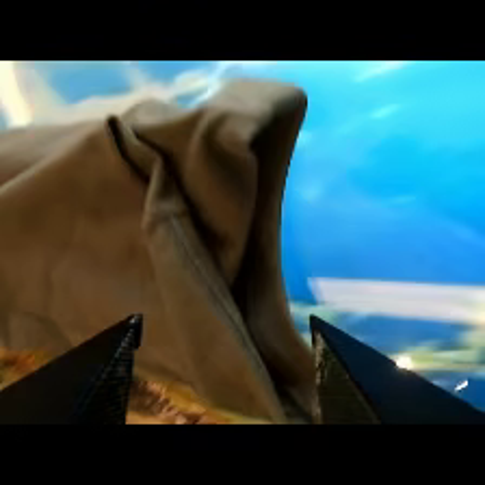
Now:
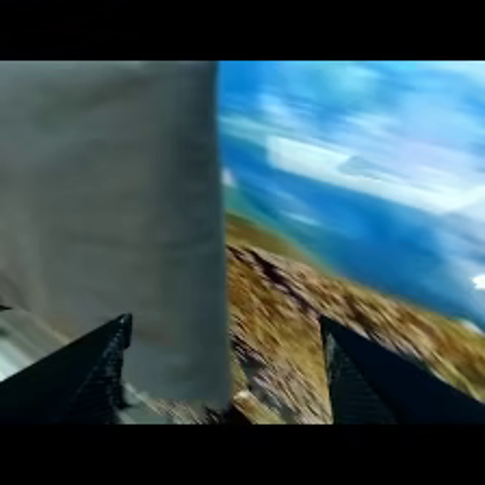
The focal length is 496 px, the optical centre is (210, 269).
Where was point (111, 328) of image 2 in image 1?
on the gripper
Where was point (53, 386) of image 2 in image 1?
on the gripper
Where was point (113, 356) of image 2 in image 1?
on the gripper
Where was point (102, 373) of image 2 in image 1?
on the gripper
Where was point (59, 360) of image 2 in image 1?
on the gripper
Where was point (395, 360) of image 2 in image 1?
on the gripper
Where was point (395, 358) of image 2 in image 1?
on the gripper
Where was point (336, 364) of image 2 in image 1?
on the gripper
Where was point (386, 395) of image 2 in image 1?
on the gripper
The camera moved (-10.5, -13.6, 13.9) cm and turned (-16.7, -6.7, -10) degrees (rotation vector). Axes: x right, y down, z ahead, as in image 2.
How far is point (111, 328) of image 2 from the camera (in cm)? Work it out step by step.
Match in image 1: it moves with the camera, so can't triangulate
Depth by eye ≈ 15.2 cm
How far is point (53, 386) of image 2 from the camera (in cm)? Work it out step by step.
Match in image 1: it moves with the camera, so can't triangulate
Depth by eye ≈ 11.3 cm
